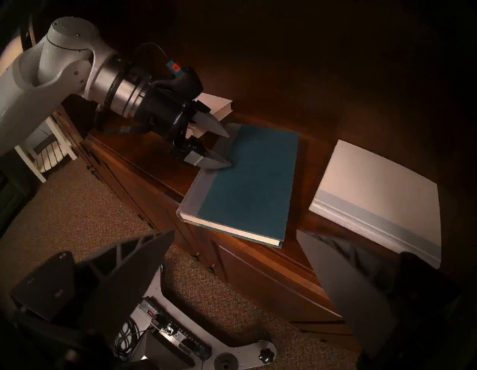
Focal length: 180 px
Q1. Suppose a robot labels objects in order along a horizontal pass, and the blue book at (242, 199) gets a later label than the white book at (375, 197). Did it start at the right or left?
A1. right

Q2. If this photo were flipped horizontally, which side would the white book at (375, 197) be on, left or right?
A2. left

